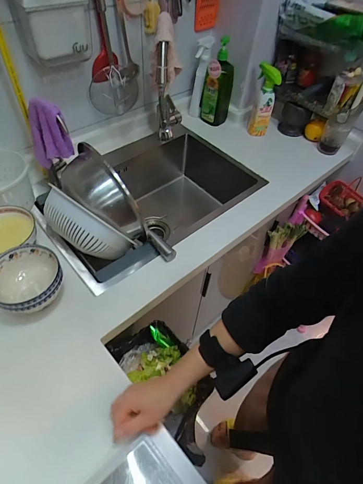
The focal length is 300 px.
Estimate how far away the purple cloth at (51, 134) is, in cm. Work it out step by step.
Edge pixels: (29, 100), (52, 164)
Actual size: about 17.3 cm
Size in the image = sqrt((52 - 29)^2 + (164 - 100)^2) = 68 px
Depth = focal length * actual size / size in the image = 300 * 17.3 / 68 = 76.3 cm
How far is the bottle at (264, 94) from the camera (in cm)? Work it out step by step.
Edge pixels: (272, 65), (258, 137)
Actual size: about 27.0 cm
Size in the image = sqrt((272 - 258)^2 + (137 - 65)^2) = 73 px
Depth = focal length * actual size / size in the image = 300 * 27.0 / 73 = 111.0 cm
